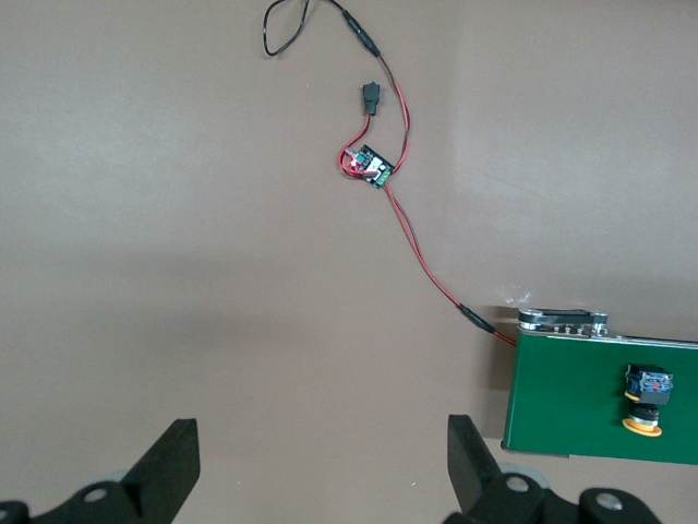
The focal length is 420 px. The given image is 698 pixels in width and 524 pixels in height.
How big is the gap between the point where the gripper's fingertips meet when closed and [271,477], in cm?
51.6

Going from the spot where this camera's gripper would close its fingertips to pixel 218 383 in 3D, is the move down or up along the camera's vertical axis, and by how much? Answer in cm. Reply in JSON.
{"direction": "down", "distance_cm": 10.1}

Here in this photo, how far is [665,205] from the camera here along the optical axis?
55.2 centimetres

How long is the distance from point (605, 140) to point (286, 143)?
1.357ft

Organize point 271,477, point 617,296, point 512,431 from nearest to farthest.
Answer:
point 512,431, point 617,296, point 271,477

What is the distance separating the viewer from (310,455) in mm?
602

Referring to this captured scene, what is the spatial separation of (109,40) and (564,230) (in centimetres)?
63.7

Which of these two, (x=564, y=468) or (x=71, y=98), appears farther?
(x=564, y=468)

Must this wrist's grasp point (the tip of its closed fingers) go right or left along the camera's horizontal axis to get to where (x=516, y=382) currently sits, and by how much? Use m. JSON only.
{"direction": "right", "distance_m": 0.212}

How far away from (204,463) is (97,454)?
6.11 inches

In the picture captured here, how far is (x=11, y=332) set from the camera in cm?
58.2

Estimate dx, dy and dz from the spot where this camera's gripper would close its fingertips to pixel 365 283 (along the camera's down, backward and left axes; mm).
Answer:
(-40, -405, -28)

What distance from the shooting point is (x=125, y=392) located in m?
0.592

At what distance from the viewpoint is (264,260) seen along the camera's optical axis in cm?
56.7

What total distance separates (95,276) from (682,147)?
79.5 cm

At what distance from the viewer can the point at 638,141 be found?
54.2cm

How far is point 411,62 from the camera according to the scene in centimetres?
53.2

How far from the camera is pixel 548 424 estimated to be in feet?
1.703

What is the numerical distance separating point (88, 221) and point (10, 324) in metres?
0.187

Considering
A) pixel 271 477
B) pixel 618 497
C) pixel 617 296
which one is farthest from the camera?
pixel 271 477

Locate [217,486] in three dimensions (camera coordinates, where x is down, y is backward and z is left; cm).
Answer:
(31.9, -60.9, 19.6)

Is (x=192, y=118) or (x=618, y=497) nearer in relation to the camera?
(x=618, y=497)

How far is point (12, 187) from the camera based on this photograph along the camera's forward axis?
0.557m

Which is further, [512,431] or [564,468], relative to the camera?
[564,468]

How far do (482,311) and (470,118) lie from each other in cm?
25.4

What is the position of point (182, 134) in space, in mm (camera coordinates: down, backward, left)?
(-171, -546, 221)

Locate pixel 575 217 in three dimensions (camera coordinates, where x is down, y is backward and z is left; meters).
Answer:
(-0.065, -0.556, -0.295)
